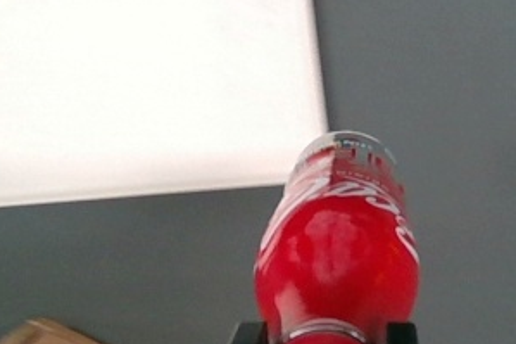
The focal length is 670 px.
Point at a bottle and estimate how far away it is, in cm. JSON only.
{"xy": [337, 265], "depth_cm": 17.5}
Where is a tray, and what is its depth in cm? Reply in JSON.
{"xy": [94, 25], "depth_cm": 54.9}
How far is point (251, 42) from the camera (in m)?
0.541
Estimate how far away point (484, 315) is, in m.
0.570
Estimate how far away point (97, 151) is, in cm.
57.0
